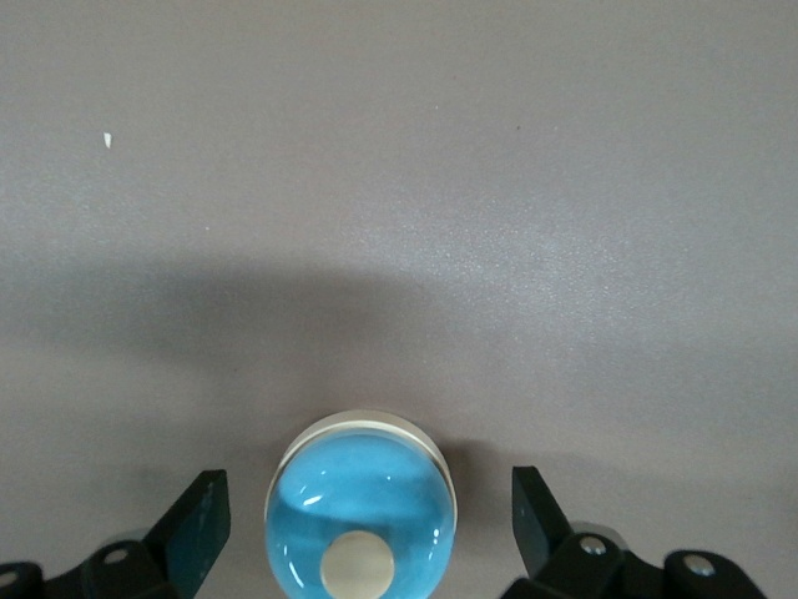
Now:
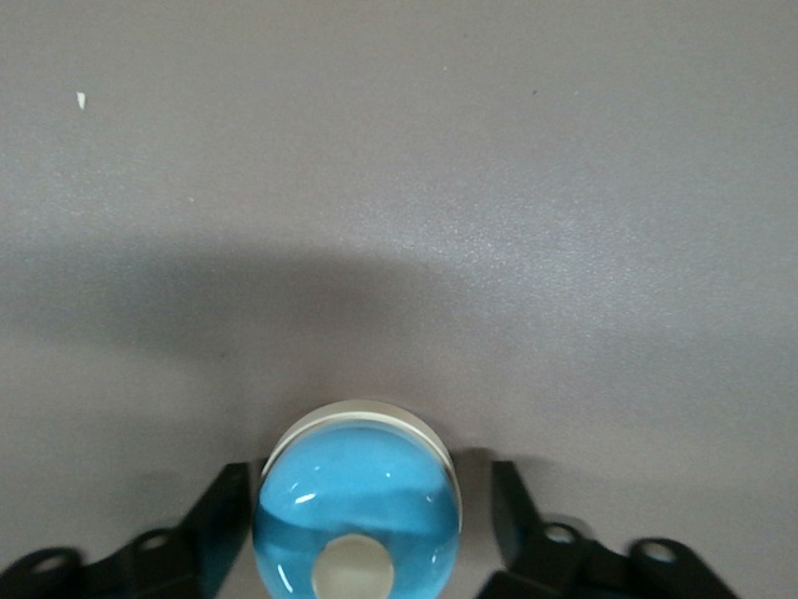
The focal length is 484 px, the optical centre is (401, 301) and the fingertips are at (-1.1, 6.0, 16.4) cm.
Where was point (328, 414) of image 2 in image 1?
[333, 423]
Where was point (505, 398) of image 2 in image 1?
[495, 407]
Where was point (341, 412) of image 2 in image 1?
[345, 421]
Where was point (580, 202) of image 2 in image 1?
[561, 227]
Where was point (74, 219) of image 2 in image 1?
[100, 246]
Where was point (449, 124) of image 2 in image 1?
[441, 157]
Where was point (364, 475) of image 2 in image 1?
[366, 479]
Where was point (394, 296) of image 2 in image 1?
[392, 314]
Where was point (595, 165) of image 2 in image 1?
[574, 193]
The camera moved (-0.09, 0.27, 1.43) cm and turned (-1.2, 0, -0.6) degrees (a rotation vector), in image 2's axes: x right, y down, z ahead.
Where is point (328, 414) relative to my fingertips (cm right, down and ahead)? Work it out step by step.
Same point in image 1: (333, 423)
Lens distortion: small
Without the rotation = (333, 423) rotated by (1.2, 0, 0.6) degrees = (332, 412)
Shift in x = 332 − 328 = 4 px, too small to triangulate
Estimated depth ≈ 14.7 cm
Right of the camera = (x − centre x) × depth ÷ focal length = (328 − 401) × 14.7 ÷ 484 = -2.2 cm
Down from the camera = (y − centre y) × depth ÷ focal length = (414 − 301) × 14.7 ÷ 484 = 3.4 cm
Offset = (right, down, depth) − fingertips = (-2.2, 3.4, 14.7) − (-1.1, 6.0, 16.4) = (-1.1, -2.6, -1.7) cm
Would the fingertips close on that exact spot? no
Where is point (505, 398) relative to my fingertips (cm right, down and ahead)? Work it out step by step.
Same point in image 1: (495, 407)
Lens distortion: small
Without the rotation = (495, 407) rotated by (1.2, 0, 0.6) degrees = (494, 397)
Shift in x = 494 − 505 = -11 px
Pixels from centre = 494 − 401 = 93 px
Depth = (focal length × move right − pixels from centre × move ahead) ÷ shift = (484 × (-0.09) − 93 × 1.43) ÷ (-11) = (-43.56 − 132.99) ÷ (-11) = -176.55 ÷ (-11) = 16.1 cm
Right of the camera = (x − centre x) × depth ÷ focal length = (505 − 401) × 16.1 ÷ 484 = 3.5 cm
Down from the camera = (y − centre y) × depth ÷ focal length = (398 − 301) × 16.1 ÷ 484 = 3.2 cm
Offset = (right, down, depth) − fingertips = (3.5, 3.2, 16.1) − (-1.1, 6.0, 16.4) = (4.6, -2.8, -0.3) cm
Would the fingertips close on that exact spot? no
